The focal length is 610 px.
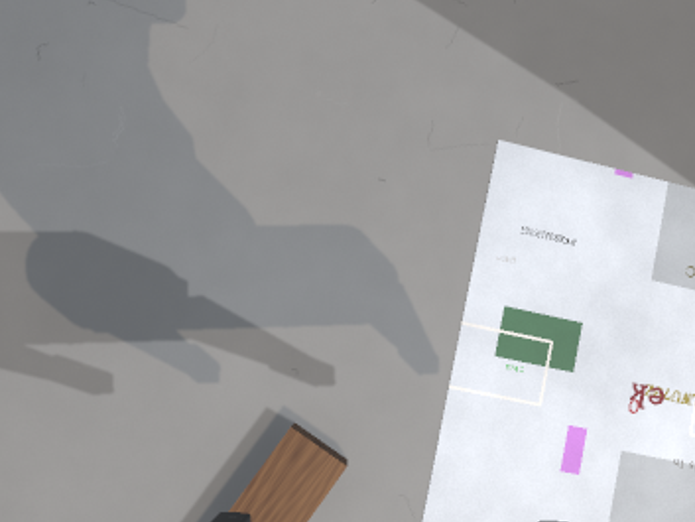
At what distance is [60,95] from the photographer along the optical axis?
0.268m

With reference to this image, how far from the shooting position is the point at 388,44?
0.879 feet

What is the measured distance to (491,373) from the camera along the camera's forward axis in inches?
9.66

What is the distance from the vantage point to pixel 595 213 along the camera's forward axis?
0.834 ft

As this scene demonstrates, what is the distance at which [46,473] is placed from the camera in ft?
0.806

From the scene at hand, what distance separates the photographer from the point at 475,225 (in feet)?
0.837

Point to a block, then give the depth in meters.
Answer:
[274, 517], 0.226 meters

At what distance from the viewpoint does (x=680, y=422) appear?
0.239m

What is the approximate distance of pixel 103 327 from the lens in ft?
0.832

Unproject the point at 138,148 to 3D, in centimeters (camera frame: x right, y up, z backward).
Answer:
(-7.9, 4.3, -26.4)
